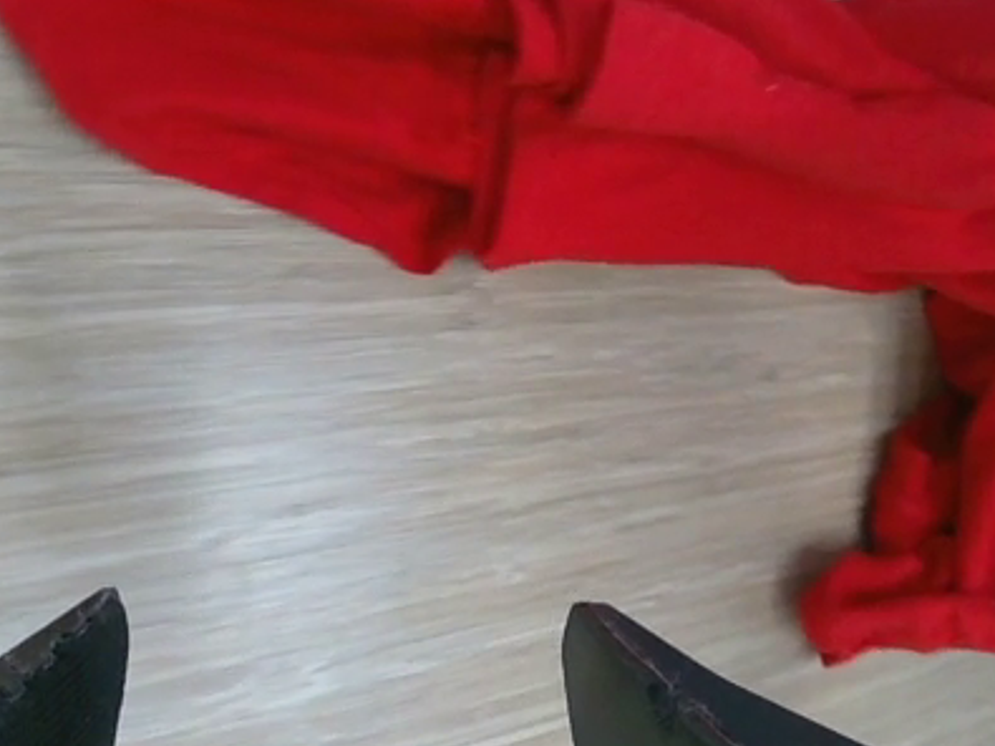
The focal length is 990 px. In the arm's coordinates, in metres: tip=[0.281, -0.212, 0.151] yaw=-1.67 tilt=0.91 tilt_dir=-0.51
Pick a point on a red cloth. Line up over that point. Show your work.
Red cloth: at (500, 74)
Spot straight below the gripper: (125, 534)
Error right in the image ≈ 0.093 m
Error up in the image ≈ 0.126 m
Image right, in the arm's axes = (cos(yaw), sin(yaw)) = (cos(-1.67), sin(-1.67)) = (-0.099, -0.995)
Image up, in the arm's axes = (-sin(yaw), cos(yaw)) = (0.995, -0.099)
Move = error right × image right + error up × image up = 0.093 × (-0.099, -0.995) + 0.126 × (0.995, -0.099) = (0.116, -0.105) m
Goal = tip + move = (0.281, -0.212) + (0.116, -0.105) = (0.397, -0.317) m
Distance to move = √(0.116² + (-0.105)²) = 0.156 m
Lined up before the move (within 0.02 m)? 0.156 ≥ 0.02, so no
